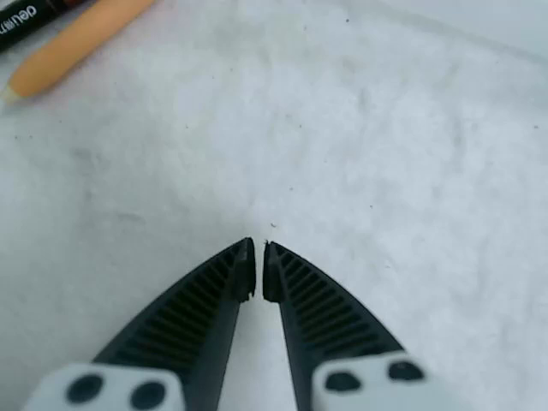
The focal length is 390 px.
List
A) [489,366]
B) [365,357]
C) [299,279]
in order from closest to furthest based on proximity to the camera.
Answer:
[365,357] → [299,279] → [489,366]

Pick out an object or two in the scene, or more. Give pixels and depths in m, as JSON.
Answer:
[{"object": "orange pencil", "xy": [78, 44], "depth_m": 0.158}]

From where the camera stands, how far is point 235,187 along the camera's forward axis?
16.8 centimetres

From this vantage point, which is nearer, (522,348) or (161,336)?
(161,336)

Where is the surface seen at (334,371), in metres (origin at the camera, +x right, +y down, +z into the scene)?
(0.011, 0.033, 0.078)

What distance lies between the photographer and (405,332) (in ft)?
0.540

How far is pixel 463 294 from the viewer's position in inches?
6.67

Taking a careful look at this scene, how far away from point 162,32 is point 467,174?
0.504ft

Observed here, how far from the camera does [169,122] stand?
0.559 ft

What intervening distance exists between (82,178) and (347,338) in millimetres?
131

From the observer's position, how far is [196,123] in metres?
0.171

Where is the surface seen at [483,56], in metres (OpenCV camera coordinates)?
(0.097, -0.071, 0.185)

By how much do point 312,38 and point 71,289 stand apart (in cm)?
15.2

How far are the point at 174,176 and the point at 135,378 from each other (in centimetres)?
10.5

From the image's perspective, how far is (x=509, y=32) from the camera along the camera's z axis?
17.8cm

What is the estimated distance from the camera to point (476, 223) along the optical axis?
17.4 centimetres

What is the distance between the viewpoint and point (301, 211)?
0.556 ft

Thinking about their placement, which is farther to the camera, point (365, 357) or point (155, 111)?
point (155, 111)
